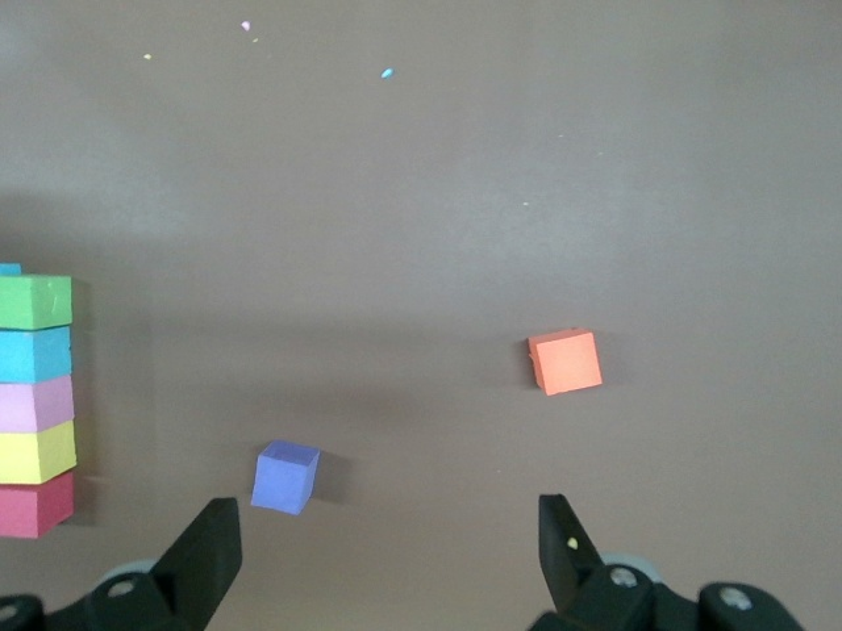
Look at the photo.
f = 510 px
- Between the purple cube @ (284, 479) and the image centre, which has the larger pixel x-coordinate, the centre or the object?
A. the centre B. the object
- A
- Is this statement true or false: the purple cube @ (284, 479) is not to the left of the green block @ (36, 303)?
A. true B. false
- A
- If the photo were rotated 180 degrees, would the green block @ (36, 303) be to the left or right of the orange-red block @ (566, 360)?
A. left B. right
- B
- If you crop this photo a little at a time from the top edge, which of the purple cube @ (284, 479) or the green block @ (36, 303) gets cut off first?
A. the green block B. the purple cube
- A
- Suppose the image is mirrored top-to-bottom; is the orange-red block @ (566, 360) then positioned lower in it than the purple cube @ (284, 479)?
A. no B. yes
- B
